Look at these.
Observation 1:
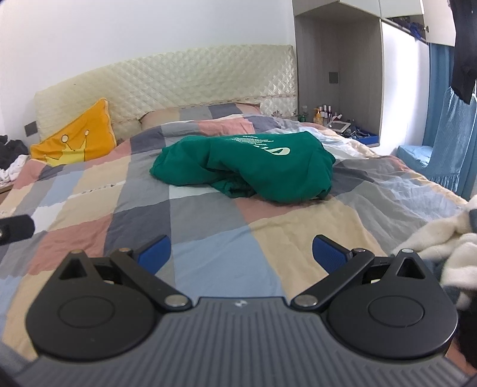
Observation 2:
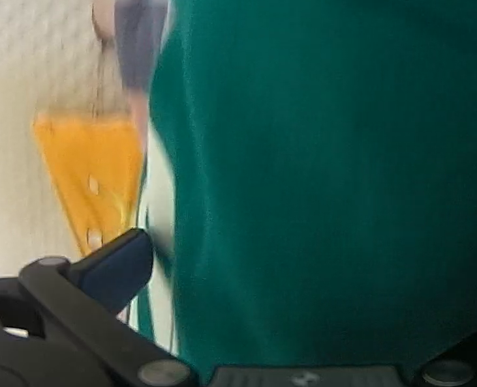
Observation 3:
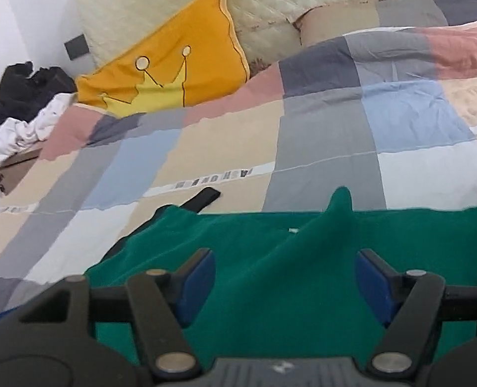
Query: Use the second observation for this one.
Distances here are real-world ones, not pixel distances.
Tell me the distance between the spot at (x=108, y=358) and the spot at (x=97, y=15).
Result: ~109.8 centimetres.
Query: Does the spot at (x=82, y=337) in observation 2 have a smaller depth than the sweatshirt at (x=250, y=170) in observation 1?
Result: Yep.
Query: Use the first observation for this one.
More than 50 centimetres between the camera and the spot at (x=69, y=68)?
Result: Yep.
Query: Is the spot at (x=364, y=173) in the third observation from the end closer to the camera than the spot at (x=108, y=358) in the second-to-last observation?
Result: Nope.
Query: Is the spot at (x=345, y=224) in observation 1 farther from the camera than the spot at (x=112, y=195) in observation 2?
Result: Nope.
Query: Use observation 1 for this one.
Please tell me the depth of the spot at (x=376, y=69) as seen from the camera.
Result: ~109.5 centimetres.
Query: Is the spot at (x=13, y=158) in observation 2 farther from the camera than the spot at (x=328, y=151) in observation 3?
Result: Yep.
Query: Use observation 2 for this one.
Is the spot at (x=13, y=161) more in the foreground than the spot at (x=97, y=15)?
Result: Nope.
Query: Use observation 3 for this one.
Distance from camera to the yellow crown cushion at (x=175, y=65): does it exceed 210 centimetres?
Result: Nope.
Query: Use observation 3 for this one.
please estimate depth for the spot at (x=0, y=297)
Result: ~51.7 centimetres.
